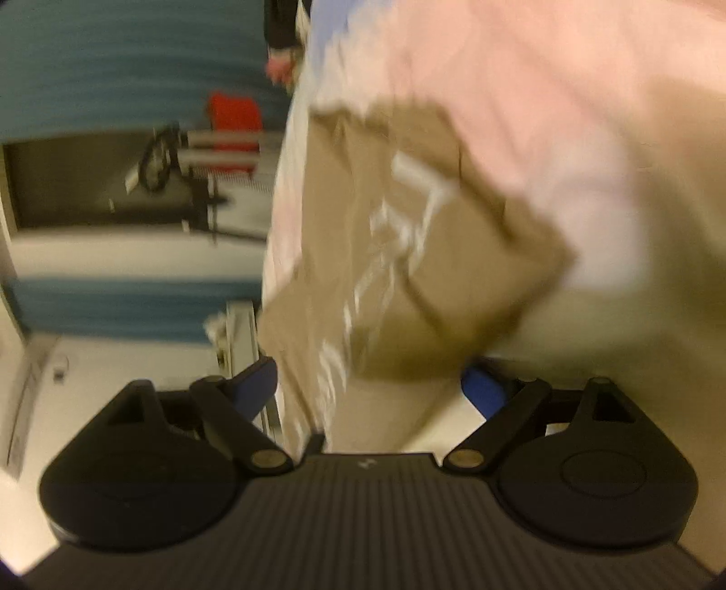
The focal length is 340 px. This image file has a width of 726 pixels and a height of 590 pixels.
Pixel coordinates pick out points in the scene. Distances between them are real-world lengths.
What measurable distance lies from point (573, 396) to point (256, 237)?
122.6 cm

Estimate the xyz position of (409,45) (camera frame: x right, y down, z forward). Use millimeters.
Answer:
(26, -159, 183)

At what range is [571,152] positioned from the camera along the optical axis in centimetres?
9.3

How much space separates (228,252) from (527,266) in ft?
6.284

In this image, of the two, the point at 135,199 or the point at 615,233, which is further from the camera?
the point at 135,199

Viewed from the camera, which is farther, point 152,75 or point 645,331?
point 152,75

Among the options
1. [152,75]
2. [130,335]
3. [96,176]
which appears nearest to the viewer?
[152,75]

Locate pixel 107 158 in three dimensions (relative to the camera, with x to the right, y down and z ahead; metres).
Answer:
(-1.416, -0.676, 1.324)

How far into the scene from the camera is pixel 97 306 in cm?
158.6

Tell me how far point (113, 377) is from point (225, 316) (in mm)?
849

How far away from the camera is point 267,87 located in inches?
49.17

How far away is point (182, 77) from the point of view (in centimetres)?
108.2

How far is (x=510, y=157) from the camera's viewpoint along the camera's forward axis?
120mm

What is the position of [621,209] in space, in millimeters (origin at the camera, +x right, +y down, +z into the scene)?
(76, -22, 79)

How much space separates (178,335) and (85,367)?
27.52 inches

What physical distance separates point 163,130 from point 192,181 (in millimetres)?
523

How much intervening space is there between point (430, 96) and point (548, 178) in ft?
0.318

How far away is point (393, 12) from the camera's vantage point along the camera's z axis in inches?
7.73

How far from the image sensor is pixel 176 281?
174.2 centimetres

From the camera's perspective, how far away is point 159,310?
1759 millimetres

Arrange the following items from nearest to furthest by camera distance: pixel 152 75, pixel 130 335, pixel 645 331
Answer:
pixel 645 331, pixel 152 75, pixel 130 335

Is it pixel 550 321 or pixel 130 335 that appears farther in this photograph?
pixel 130 335

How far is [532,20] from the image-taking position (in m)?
0.094
